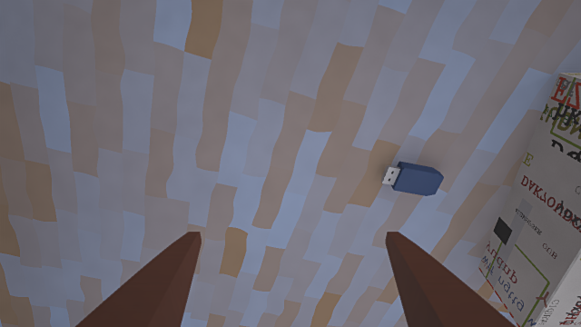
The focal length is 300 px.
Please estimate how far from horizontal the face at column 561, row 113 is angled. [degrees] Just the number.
90

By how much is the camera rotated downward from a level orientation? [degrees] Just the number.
61

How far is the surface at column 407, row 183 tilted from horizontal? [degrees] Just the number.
0

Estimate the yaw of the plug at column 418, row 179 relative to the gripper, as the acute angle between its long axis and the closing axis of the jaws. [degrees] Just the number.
11

